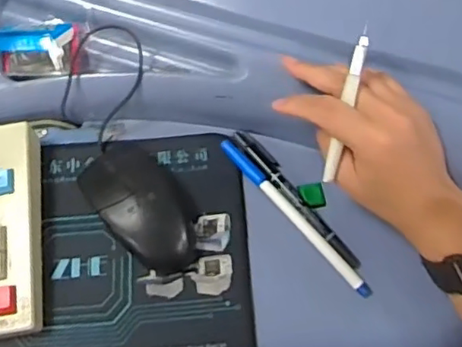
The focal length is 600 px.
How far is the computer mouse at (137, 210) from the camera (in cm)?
47.1
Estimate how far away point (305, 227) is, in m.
0.464
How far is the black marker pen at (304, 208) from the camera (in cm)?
47.9
